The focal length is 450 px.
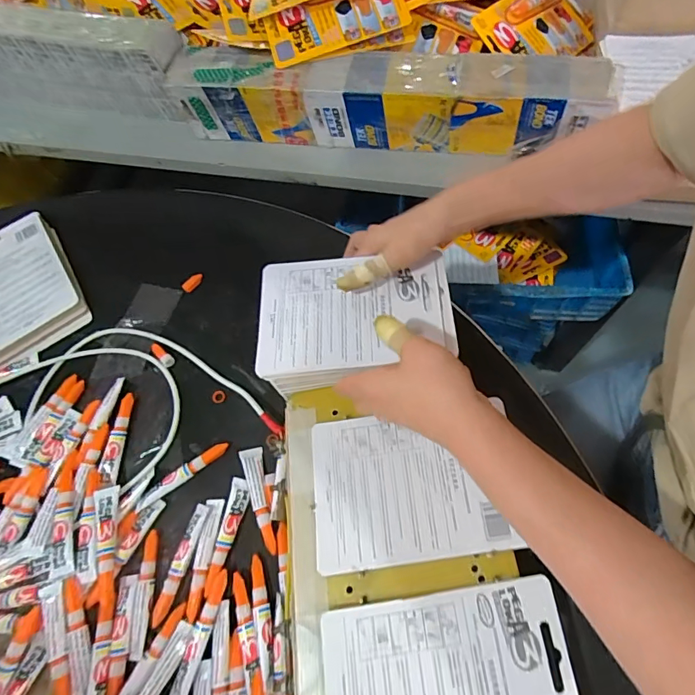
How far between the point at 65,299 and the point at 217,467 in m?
0.27

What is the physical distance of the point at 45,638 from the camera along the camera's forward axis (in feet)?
1.37

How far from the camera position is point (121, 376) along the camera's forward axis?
1.639 feet

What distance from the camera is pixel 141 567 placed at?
1.389ft

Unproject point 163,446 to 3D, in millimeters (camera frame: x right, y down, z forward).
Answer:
(-170, 88, 468)

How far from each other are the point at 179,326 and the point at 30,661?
286 mm

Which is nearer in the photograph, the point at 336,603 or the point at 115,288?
the point at 336,603

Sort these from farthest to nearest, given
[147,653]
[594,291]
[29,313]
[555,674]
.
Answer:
[594,291]
[29,313]
[147,653]
[555,674]

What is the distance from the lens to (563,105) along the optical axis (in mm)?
414

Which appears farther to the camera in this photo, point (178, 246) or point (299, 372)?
point (178, 246)

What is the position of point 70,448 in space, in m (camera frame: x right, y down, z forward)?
(-0.257, 0.089, 0.475)

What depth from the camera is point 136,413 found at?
0.49m

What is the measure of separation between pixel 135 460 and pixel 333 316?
0.23m

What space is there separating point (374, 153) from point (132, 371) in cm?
36.8

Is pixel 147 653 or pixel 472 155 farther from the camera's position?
pixel 472 155

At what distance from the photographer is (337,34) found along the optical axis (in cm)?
46.7

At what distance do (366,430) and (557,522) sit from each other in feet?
0.60

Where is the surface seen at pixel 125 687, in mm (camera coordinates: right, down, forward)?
(-160, 246, 395)

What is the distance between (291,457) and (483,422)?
7.62 inches

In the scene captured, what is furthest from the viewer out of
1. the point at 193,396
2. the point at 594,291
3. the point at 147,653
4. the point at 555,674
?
the point at 594,291

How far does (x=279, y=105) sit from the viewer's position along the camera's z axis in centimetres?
49.2

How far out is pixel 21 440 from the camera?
0.49m

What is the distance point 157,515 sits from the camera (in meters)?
0.44
